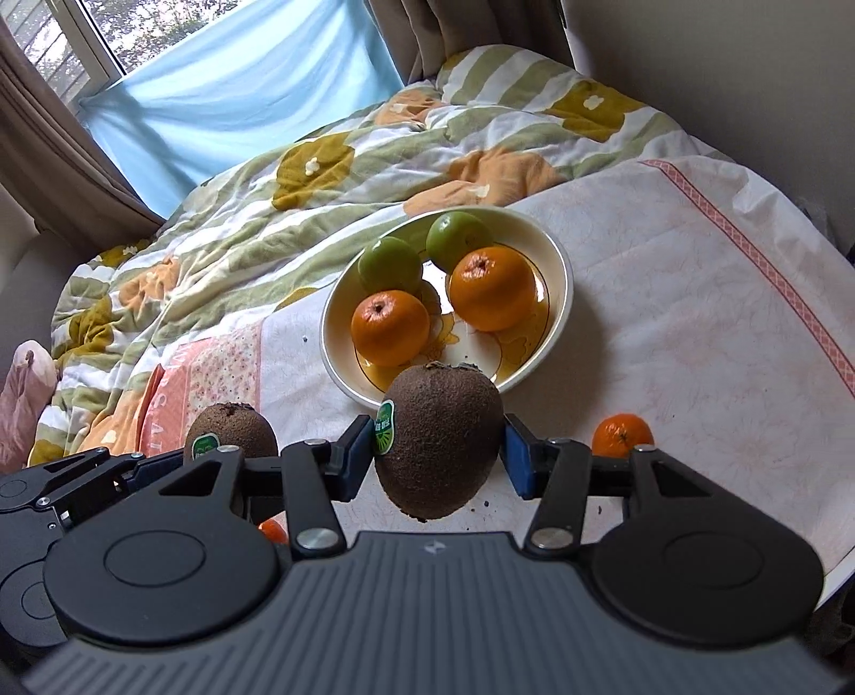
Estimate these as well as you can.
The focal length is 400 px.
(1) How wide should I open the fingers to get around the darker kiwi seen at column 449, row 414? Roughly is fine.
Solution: 3 cm
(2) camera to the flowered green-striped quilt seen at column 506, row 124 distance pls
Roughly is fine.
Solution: 76 cm
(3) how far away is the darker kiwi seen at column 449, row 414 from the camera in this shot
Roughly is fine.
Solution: 12 cm
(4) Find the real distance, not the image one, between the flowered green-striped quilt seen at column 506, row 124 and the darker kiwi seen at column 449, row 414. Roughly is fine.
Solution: 80 cm
